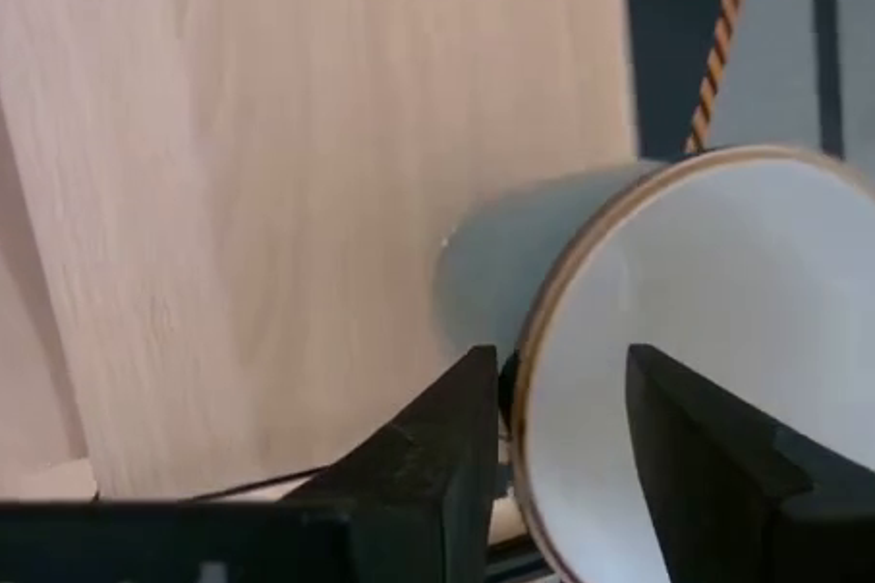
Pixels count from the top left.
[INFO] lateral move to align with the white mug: 0.036 m right
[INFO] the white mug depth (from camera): 0.128 m
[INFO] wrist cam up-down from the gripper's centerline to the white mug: 0.011 m up
